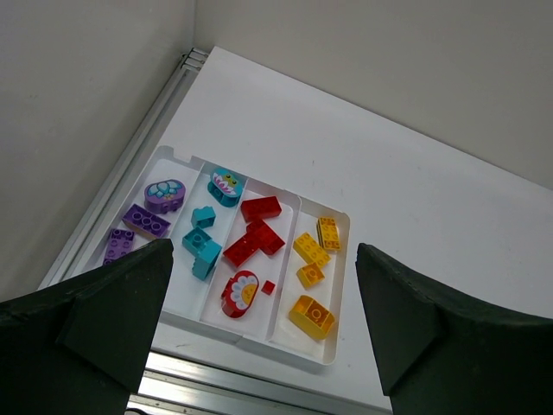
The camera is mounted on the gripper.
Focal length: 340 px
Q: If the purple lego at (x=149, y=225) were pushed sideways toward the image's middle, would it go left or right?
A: right
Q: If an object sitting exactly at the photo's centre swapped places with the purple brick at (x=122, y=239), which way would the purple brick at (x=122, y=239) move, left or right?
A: right
